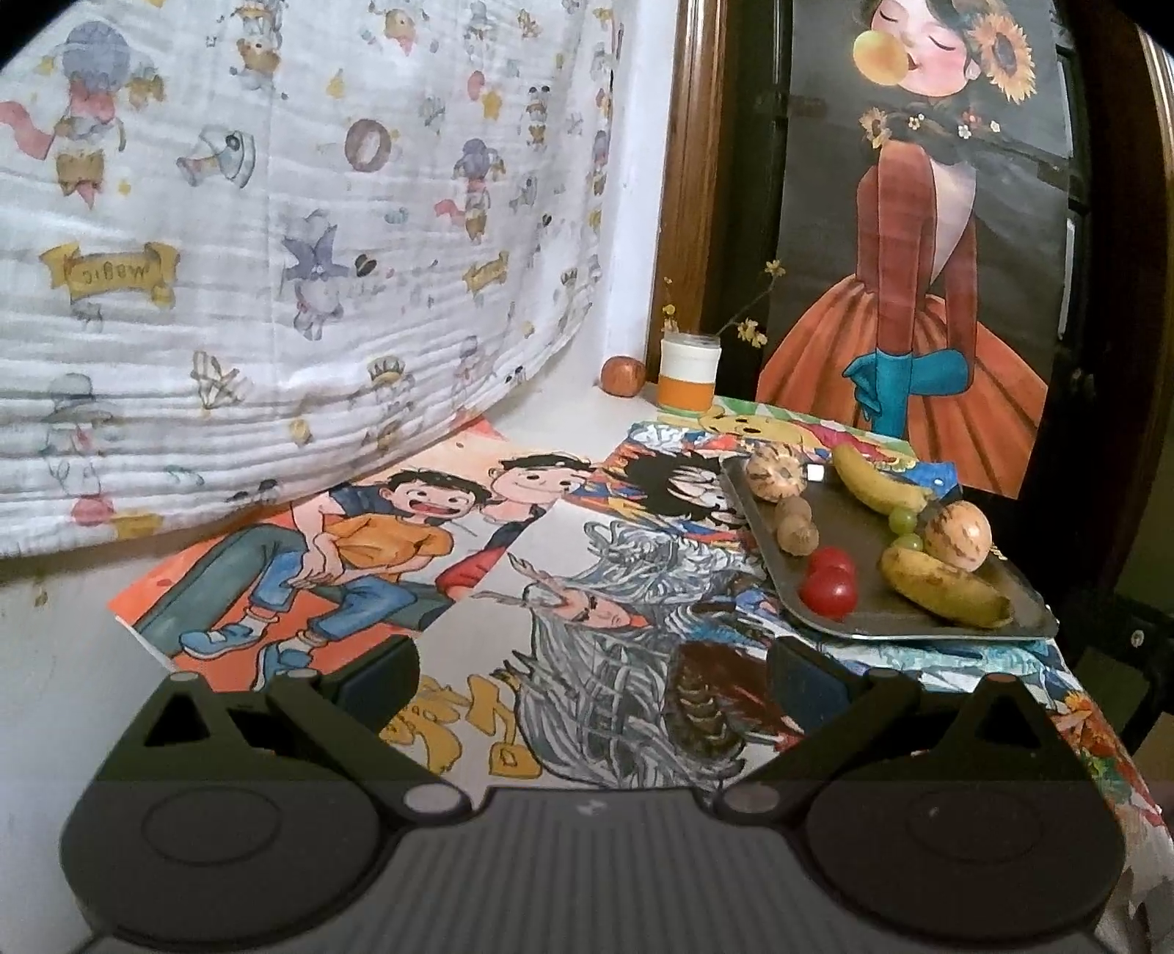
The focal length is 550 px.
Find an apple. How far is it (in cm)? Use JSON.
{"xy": [622, 376], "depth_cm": 76.3}
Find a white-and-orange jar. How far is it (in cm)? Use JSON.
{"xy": [688, 373], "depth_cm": 70.7}
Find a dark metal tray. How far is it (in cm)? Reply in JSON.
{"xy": [866, 514], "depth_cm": 43.1}
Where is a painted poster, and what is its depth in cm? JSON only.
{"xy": [918, 257], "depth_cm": 78.9}
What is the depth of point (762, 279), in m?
0.914
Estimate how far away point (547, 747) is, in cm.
16.9
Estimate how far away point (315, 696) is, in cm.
8.1
